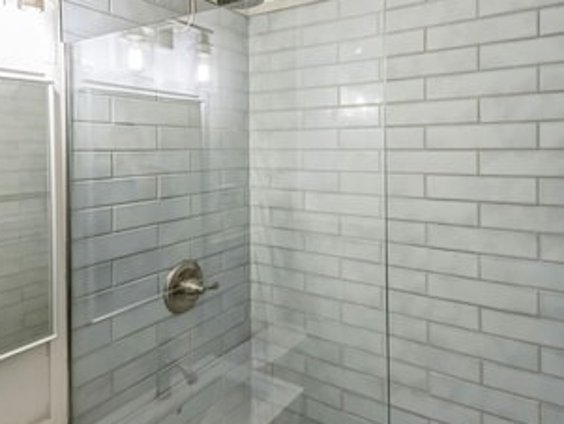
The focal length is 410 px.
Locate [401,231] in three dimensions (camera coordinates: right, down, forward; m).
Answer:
(0.44, 0.05, 1.52)

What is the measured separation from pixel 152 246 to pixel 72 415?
52cm

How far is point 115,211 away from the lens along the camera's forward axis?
4.19ft

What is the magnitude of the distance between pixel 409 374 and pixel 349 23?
1241 mm

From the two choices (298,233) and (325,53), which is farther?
(298,233)

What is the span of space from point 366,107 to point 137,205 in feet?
2.50

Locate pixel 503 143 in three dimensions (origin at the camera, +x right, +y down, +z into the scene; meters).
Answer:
(0.71, -0.23, 1.28)

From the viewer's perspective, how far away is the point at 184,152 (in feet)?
4.13

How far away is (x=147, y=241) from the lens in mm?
1314

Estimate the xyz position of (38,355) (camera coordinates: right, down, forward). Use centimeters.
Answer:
(-66, 37, 120)

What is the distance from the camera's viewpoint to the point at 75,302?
1.27m

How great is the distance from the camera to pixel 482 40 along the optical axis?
4.15 ft

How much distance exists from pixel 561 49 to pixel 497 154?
1.18 feet

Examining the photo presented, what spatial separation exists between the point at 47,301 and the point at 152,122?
1.88 ft

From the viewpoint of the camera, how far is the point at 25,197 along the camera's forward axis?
1.11m

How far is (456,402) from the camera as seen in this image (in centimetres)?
150

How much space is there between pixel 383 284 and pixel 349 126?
1.57 feet

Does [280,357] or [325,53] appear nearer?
[325,53]

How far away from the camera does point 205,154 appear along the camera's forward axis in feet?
4.18

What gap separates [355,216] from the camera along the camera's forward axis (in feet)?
4.21
